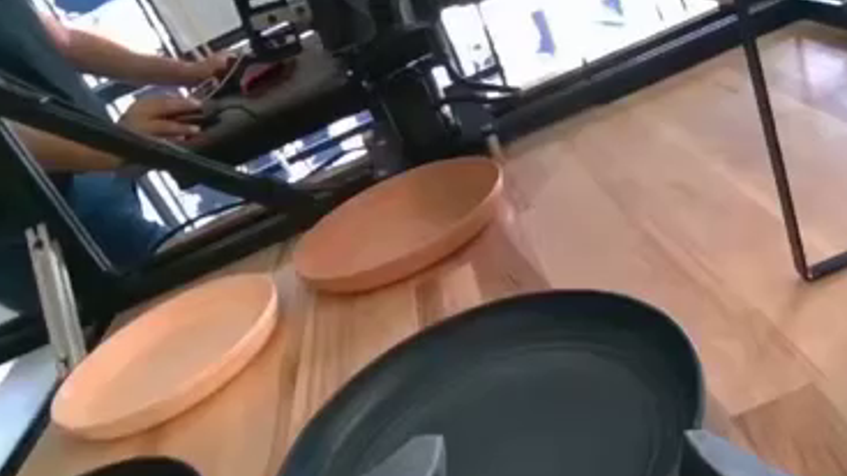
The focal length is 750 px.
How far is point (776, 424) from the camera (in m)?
0.31
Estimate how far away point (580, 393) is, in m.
0.35
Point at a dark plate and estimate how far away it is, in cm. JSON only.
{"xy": [550, 380], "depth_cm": 37.0}
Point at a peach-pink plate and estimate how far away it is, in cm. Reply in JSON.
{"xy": [195, 338], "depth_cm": 61.9}
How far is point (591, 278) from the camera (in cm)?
45.5
